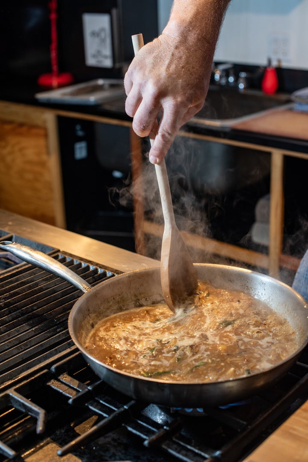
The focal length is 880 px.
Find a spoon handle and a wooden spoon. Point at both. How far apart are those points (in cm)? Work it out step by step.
Spoon handle: pixel (161, 164), depth ≈ 100.6 cm
Wooden spoon: pixel (171, 239), depth ≈ 100.8 cm
Offset in the image plane ≈ 8.6 cm
Depth offset = 100.8 - 100.6 = 0.2 cm
Straight-line distance = √(offset in the image plane² + depth offset²) = √(8.6² + 0.2²) = 8.6 cm
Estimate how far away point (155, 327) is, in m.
0.99
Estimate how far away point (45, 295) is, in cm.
104.4
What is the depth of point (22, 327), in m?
0.99
